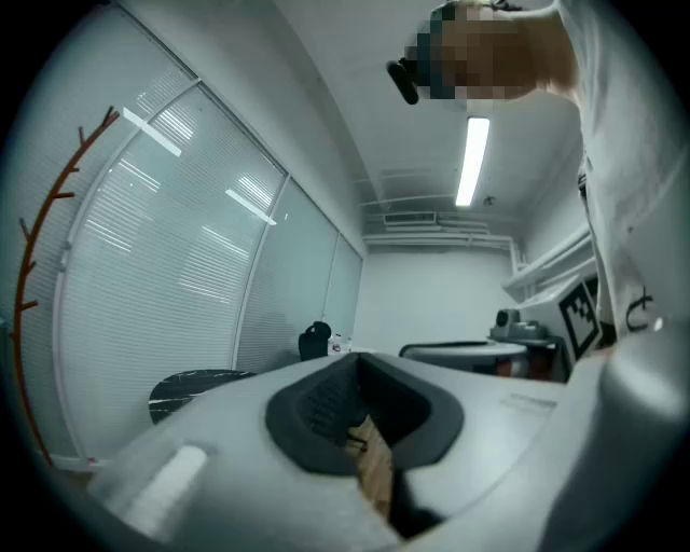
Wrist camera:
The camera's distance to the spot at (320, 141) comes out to 5.5 ft.
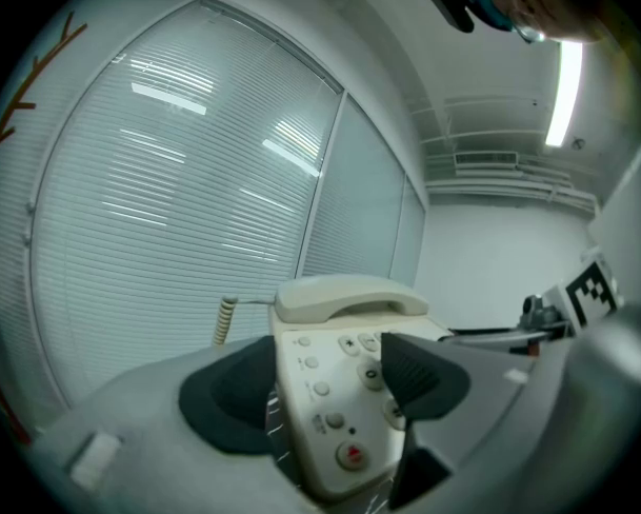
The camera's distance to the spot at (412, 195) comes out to 5.5 ft.
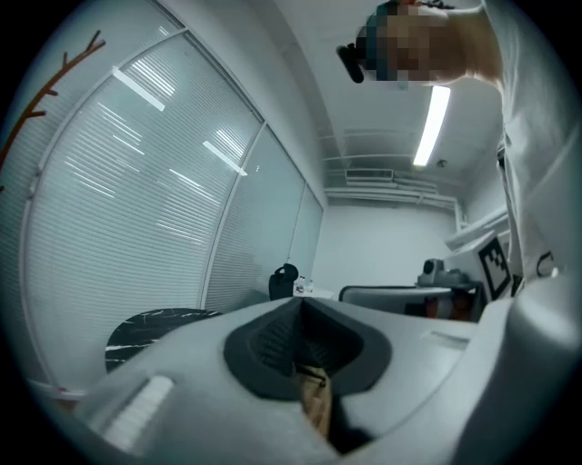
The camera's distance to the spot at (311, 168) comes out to 6.8 ft.
